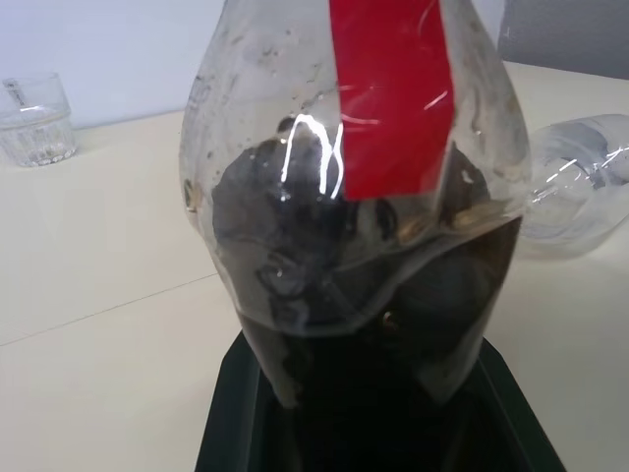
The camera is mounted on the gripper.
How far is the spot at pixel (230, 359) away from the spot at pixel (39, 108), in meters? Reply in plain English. Measured in 3D, the distance from the spot at pixel (230, 359) to the spot at pixel (39, 108) is 0.458m.
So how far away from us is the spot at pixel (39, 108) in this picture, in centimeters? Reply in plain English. The z-distance from the camera to the spot at pixel (39, 108) is 40.2cm.
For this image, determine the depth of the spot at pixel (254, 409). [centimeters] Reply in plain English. In this image, the depth of the spot at pixel (254, 409) is roughly 6.1cm.
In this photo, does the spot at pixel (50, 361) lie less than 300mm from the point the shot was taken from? Yes
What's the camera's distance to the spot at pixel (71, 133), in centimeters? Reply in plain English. The spot at pixel (71, 133) appears at a camera distance of 42.3cm.
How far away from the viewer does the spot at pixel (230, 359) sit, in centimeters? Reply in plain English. Along the camera's viewing axis, the spot at pixel (230, 359) is 7.3cm out.
